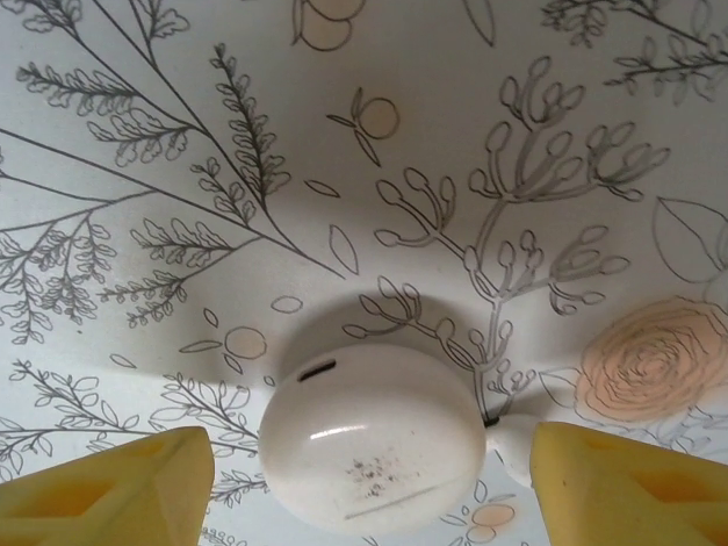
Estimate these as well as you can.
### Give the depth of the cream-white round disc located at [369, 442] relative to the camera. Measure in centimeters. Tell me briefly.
About 8.8 cm from the camera.

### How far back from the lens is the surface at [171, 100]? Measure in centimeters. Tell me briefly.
Estimated at 7.4 cm.

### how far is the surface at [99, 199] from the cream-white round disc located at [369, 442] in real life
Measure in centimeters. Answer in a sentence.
It's about 6.7 cm.

